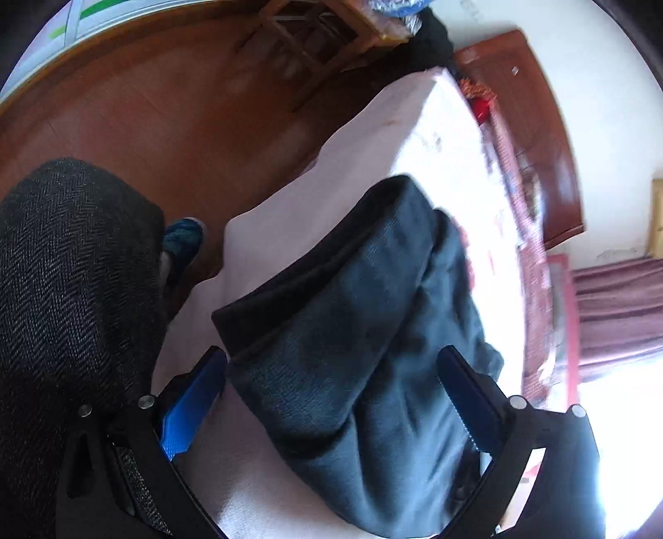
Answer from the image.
### What is the Euclidean distance between the wooden floor at <166, 104> and the spot at pixel <493, 273>?
[a] 20.8 inches [b] 40.8 inches
b

### What is the Euclidean distance between the spot at pixel <238, 195> and the spot at pixel <243, 78>?
[a] 22.0 inches [b] 10.1 inches
a

### What is the Euclidean distance between the spot at pixel <204, 143> and the spot at pixel <193, 414>?
[a] 68.3 inches [b] 32.7 inches
b

### What is the Euclidean distance between the spot at pixel <535, 353> and the spot at pixel <374, 451>?
[a] 26.2 inches [b] 15.3 inches [c] 44.8 inches [d] 8.9 inches
c

